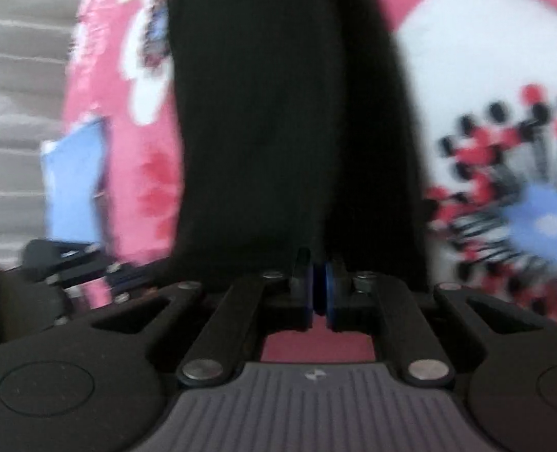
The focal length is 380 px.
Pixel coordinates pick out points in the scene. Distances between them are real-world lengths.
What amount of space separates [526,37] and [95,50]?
66.1 cm

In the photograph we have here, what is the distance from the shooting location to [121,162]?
46.1cm

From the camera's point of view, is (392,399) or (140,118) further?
(140,118)

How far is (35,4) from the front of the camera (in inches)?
47.26

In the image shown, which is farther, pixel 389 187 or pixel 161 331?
pixel 389 187

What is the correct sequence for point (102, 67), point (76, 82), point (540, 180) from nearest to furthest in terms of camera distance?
point (540, 180), point (102, 67), point (76, 82)

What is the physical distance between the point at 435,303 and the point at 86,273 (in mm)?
294

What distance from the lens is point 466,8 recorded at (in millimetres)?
140

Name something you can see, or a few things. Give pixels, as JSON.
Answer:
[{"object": "black garment", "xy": [258, 56]}]

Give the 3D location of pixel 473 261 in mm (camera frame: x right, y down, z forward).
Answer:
(90, 19, 162)

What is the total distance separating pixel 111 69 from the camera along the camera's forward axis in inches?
19.78

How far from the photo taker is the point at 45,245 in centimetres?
31.3

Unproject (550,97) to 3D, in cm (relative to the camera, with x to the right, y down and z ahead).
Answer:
(11.1, -4.9, 12.2)

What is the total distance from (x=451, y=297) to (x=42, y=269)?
0.337 m

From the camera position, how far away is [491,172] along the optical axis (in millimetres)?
149

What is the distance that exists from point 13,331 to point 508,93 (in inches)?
15.15

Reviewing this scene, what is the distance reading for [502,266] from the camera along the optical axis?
152 mm

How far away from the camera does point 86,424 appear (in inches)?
1.87
